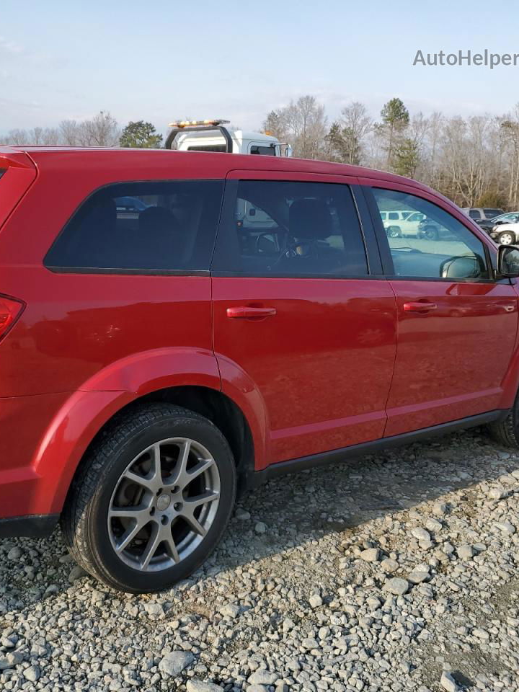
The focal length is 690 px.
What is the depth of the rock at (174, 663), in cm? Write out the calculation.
Edges: (158, 663), (192, 663)
True span: about 12.5 cm
Span in the image = 192 - 158 = 34 px
Distance from the camera = focal length * true span / span in the image = 690 * 12.5 / 34 = 253.7 cm
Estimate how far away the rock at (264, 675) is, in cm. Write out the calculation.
Edges: (249, 677), (278, 677)
True span: about 10.5 cm
Span in the image = 278 - 249 = 29 px
Distance from the camera = focal length * true span / span in the image = 690 * 10.5 / 29 = 249.8 cm
